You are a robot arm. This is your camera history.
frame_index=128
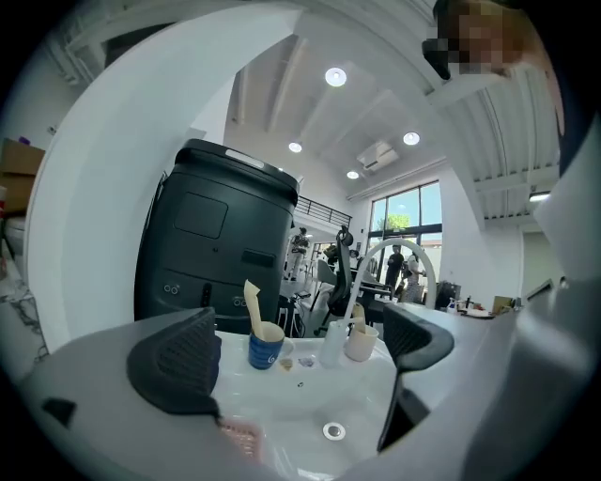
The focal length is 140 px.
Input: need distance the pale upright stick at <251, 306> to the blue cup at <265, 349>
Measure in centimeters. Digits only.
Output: 9.7
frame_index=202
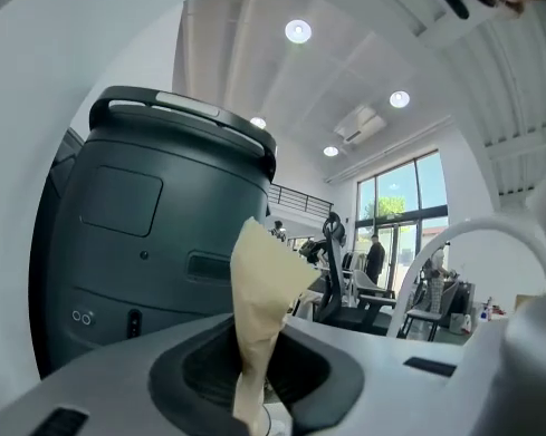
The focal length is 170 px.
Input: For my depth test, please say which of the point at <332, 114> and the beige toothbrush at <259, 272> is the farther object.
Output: point at <332, 114>
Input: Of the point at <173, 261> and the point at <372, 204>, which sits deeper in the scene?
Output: point at <372, 204>
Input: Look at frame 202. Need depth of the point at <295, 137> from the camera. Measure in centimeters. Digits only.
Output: 598.0
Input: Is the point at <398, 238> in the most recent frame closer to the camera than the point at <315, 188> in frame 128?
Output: yes
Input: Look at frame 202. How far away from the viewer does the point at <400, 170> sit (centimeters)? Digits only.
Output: 490.4
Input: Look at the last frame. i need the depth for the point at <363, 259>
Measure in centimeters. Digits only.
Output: 510.5
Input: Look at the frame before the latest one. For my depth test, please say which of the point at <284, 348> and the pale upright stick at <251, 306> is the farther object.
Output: point at <284, 348>
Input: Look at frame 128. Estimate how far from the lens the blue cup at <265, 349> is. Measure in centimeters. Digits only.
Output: 23.5
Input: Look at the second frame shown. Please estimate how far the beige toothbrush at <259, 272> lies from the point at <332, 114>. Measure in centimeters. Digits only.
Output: 594.6
